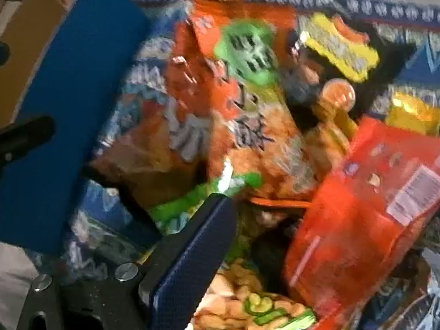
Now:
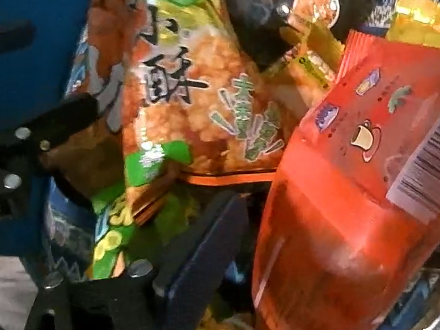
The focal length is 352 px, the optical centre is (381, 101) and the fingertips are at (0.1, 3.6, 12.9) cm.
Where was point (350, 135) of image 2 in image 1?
[366, 178]
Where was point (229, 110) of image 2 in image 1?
[286, 158]
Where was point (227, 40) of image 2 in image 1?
[287, 113]
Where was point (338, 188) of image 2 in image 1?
[359, 207]
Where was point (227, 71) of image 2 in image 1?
[287, 133]
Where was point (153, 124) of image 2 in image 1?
[240, 161]
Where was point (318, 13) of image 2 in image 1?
[341, 100]
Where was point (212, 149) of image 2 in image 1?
[275, 181]
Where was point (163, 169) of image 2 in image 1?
[241, 191]
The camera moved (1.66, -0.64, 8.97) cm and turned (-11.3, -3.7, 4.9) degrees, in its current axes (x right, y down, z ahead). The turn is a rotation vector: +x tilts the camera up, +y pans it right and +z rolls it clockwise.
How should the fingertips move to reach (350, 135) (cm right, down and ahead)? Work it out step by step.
In image 1: (366, 178)
Lens distortion: small
Corrected for the turn = (366, 178) rotated by (11.3, 3.7, -4.9) degrees = (392, 107)
Shift in x = 392 - 350 = 42 px
Pixels from centre = 392 - 381 = 11 px
Depth = (focal length · move right - pixels from centre · move ahead) / shift = (352 · 1.66 - 11 · 8.97) / 42 = (584.32 - 98.67) / 42 = 485.65 / 42 = 11.6 cm
Right of the camera = (x - centre x) · depth / focal length = (350 - 381) · 11.6 / 352 = -1.0 cm
Down from the camera = (y - centre y) · depth / focal length = (135 - 101) · 11.6 / 352 = 1.1 cm
From the fingertips = (right, down, depth) - fingertips = (-1.0, 1.1, 11.6) - (0.1, 3.6, 12.9) = (-1.1, -2.5, -1.3) cm
Would the fingertips close on that exact spot? no
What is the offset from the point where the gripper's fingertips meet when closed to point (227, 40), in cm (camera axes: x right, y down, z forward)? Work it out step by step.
In image 1: (287, 113)
Lens distortion: too large to triangulate
Depth by eye ≈ 13.4 cm
Right of the camera ≈ -6.4 cm
Down from the camera ≈ -2.5 cm
From the fingertips = (right, down, depth) - fingertips = (-6.4, -2.5, 13.4) - (0.1, 3.6, 12.9) = (-6.5, -6.1, 0.5) cm
Would the fingertips close on that exact spot? no
